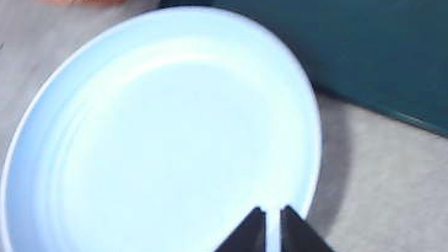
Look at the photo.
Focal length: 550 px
<question>right of the claw: the light-blue plate at (177, 124)? Write 1 for yes and 0 for no.</question>
<answer>0</answer>
<question>How far does the hand have to reach forward to get level with the light-blue plate at (177, 124) (centimeters)?</question>
<answer>22.0</answer>
